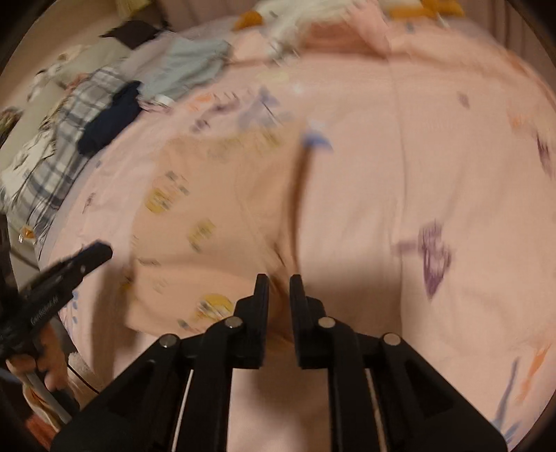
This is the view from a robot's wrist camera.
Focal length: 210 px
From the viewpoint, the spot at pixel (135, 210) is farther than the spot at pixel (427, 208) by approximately 105 millimeters.
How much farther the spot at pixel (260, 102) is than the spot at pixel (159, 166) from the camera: 59 millimeters.
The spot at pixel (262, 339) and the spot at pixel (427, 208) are 154 millimeters apart.
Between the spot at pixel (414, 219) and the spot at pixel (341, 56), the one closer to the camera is the spot at pixel (414, 219).
